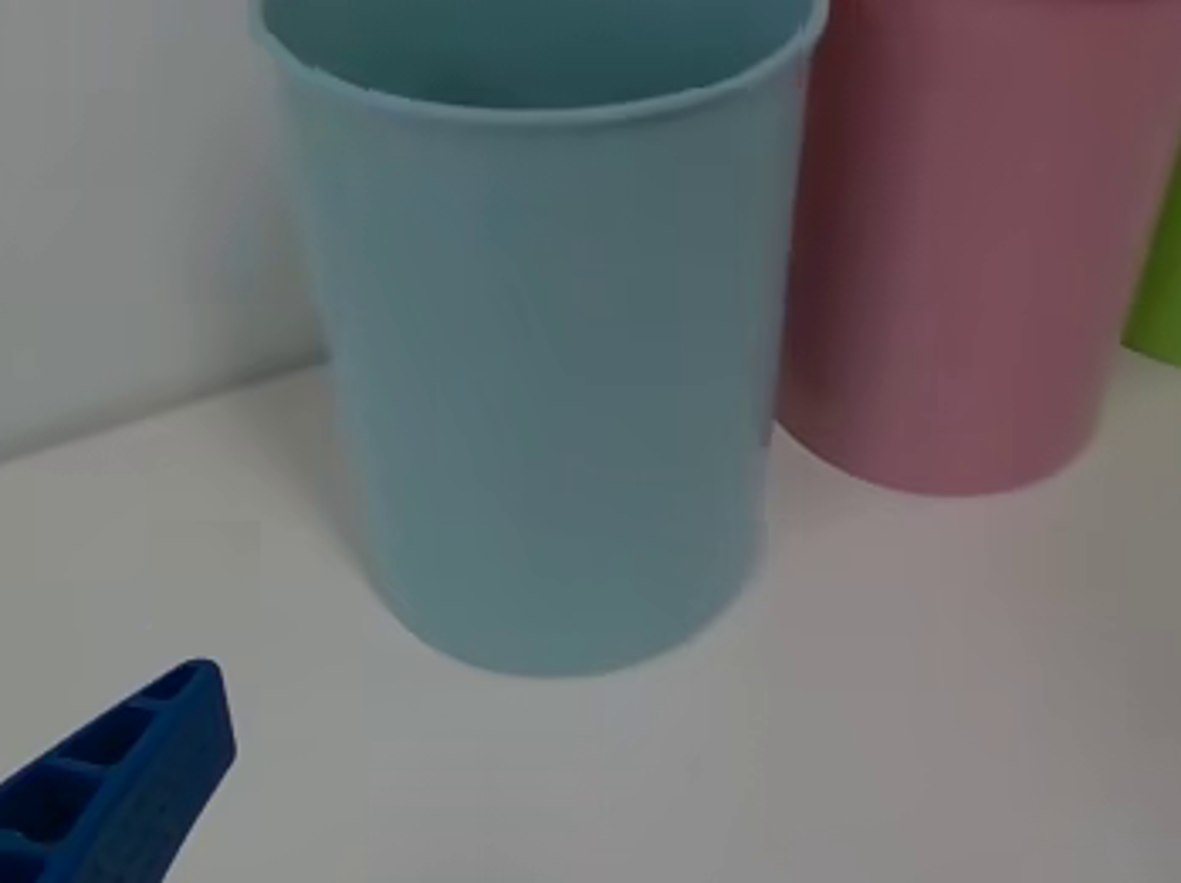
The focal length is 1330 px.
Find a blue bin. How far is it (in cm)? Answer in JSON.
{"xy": [546, 218], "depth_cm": 33.6}
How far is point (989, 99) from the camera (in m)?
0.424
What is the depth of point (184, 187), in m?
0.506
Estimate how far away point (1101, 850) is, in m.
0.407
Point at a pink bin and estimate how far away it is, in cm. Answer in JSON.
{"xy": [1003, 82], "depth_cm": 41.9}
